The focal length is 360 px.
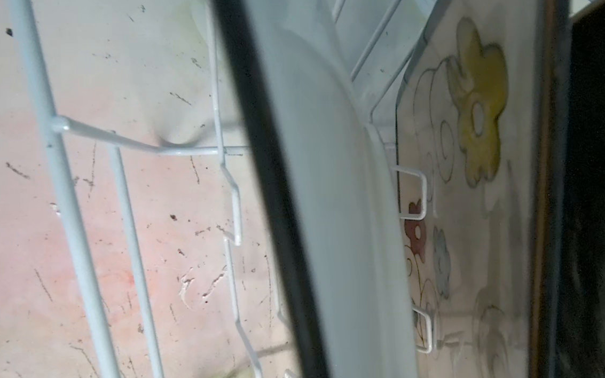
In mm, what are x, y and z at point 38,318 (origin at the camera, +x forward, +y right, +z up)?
(228, -138, -68)

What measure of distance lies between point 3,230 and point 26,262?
17 mm

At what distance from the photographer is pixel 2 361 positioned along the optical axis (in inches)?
8.80

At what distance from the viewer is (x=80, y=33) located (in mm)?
238

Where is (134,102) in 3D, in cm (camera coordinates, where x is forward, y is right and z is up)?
(24.4, -8.9, 4.2)

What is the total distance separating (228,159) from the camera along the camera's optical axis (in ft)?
0.842

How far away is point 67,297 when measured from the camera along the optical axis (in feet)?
0.761

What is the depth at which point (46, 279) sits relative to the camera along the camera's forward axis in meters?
0.230

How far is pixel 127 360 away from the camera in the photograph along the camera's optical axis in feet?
0.782

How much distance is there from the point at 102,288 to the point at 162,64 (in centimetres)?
12.5

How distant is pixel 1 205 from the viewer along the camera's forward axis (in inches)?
8.93

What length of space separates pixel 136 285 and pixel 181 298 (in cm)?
2.5

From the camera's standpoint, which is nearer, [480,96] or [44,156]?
[480,96]

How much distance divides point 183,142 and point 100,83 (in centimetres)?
4.5

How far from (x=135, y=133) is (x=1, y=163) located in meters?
0.059

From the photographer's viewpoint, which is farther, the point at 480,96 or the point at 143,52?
the point at 143,52

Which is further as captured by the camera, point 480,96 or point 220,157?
point 220,157

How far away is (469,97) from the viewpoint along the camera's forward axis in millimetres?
92

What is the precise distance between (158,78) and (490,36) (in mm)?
207

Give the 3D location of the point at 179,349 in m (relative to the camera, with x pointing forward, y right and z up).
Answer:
(0.246, -0.077, -0.098)

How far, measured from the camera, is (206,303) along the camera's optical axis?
25.1cm
